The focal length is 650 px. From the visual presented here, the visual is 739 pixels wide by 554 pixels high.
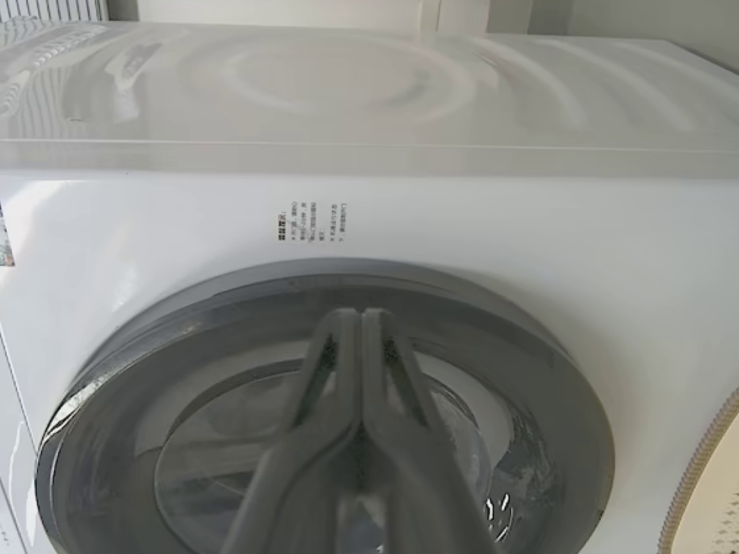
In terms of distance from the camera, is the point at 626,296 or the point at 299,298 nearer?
the point at 299,298

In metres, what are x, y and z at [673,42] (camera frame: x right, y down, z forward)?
(0.364, -0.282, 0.762)

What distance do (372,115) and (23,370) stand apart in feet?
1.036

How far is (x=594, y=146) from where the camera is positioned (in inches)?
17.74

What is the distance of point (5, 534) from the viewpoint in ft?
1.863

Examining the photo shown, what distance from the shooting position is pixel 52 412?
1.570 feet

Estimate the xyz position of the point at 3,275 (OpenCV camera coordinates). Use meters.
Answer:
(-0.243, 0.000, 0.411)

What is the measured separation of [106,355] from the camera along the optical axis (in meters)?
0.420

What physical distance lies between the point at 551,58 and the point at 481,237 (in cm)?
30.4

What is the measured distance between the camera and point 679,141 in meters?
0.467

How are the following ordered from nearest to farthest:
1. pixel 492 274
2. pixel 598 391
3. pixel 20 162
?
1. pixel 20 162
2. pixel 492 274
3. pixel 598 391

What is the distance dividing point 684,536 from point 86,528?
0.505 meters

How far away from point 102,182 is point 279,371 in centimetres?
18.0

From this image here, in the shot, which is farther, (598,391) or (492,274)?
(598,391)

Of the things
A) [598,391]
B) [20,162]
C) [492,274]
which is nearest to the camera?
[20,162]

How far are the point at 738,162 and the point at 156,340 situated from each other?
411mm

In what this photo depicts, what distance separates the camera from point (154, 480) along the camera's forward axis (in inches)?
20.90

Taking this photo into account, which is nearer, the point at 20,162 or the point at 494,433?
the point at 20,162

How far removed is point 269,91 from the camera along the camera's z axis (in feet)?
1.649

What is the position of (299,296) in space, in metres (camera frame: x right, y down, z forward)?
(-0.045, 0.012, 0.402)

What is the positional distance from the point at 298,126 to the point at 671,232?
0.265 meters

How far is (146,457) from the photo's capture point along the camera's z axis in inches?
19.87

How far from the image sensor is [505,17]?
3.516ft
